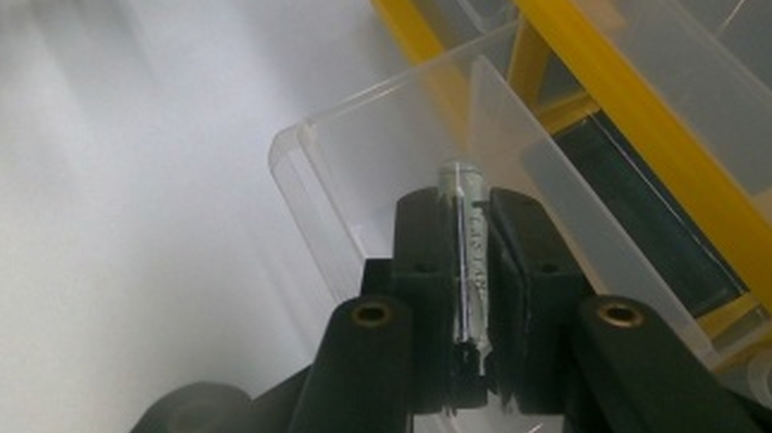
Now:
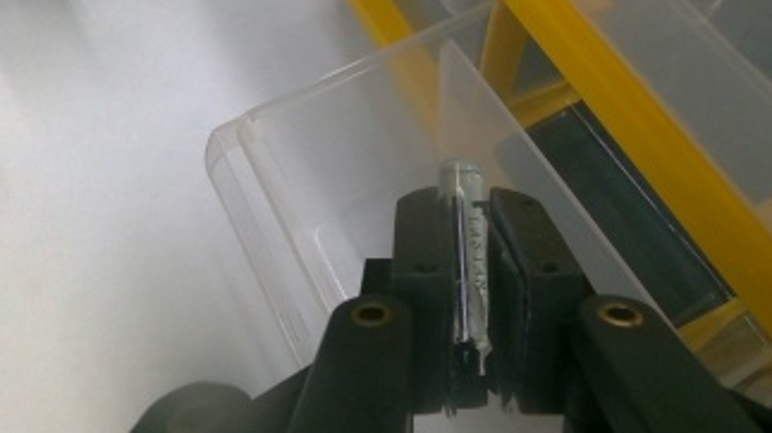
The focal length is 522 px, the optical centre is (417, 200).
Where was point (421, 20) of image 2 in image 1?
[453, 39]
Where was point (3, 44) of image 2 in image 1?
[71, 63]
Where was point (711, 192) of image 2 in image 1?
[714, 185]
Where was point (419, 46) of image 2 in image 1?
[454, 61]
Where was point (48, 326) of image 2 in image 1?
[114, 316]
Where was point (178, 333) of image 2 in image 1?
[229, 323]
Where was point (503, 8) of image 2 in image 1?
[528, 26]
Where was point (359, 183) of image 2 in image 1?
[394, 187]
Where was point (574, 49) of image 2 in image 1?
[593, 62]
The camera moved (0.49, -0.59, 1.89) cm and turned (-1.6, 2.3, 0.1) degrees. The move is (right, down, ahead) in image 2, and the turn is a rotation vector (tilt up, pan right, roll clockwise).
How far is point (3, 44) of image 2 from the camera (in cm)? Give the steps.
In image 1: (71, 63)
Lens distortion: small
Without the rotation = (71, 63) rotated by (1.6, -2.3, -0.1) degrees = (37, 44)
Parallax in x = 37 - 3 = 34 px
Pixels from centre = 37 - 417 = -380 px
Depth = (focal length * move right - pixels from centre * move ahead) / parallax = (522 * 0.49 - (-380) * 1.89) / 34 = (255.78 - (-718.2)) / 34 = 973.98 / 34 = 28.6 cm
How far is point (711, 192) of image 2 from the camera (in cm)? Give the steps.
In image 1: (714, 185)
Lens distortion: small
Without the rotation = (714, 185) rotated by (1.6, -2.3, -0.1) degrees = (687, 170)
Parallax in x = 687 - 711 = -24 px
Pixels from centre = 687 - 417 = 270 px
Depth = (focal length * move right - pixels from centre * move ahead) / parallax = (522 * 0.49 - 270 * 1.89) / (-24) = (255.78 - 510.3) / (-24) = -254.52 / (-24) = 10.6 cm
